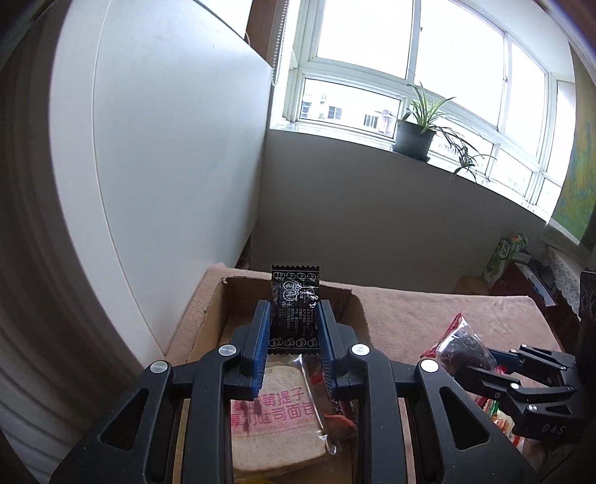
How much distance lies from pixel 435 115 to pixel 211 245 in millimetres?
800

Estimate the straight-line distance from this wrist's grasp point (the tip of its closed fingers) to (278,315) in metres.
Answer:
0.016

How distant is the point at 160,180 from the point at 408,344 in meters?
0.370

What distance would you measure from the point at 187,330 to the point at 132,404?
0.238 m

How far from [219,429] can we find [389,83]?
1.604 m

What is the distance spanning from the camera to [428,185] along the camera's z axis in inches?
26.96

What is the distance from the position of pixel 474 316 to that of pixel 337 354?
433mm

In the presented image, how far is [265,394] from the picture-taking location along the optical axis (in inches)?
6.75

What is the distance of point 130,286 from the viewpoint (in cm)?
16.3

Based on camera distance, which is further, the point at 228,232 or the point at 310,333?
the point at 228,232

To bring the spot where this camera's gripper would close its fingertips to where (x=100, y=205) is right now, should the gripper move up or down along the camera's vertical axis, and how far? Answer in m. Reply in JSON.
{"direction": "up", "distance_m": 0.063}

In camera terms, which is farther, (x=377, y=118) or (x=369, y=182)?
(x=377, y=118)

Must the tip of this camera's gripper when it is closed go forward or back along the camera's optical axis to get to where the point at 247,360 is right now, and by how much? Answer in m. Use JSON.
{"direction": "back", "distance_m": 0.057}

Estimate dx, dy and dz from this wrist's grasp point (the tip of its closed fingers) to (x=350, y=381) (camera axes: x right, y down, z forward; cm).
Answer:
(2.0, 1.1, -6.3)

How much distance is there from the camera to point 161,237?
214 millimetres

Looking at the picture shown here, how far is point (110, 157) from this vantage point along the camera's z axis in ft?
0.371

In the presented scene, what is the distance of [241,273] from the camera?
36.8 cm

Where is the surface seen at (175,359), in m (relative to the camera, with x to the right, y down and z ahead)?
(-0.140, 0.132, 0.223)

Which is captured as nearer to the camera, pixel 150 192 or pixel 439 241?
pixel 150 192

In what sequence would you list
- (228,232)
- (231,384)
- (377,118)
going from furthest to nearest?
(377,118), (228,232), (231,384)

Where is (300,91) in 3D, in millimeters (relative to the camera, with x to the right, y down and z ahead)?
(43, -945, 1151)

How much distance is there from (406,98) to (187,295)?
1.572 metres

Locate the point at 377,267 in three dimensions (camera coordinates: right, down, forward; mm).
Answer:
(339, 79, 879)

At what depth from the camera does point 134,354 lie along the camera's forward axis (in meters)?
0.156

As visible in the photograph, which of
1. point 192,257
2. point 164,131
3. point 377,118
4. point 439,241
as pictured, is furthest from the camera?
point 377,118

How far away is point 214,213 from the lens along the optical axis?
0.372 metres

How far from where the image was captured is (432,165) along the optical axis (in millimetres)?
647
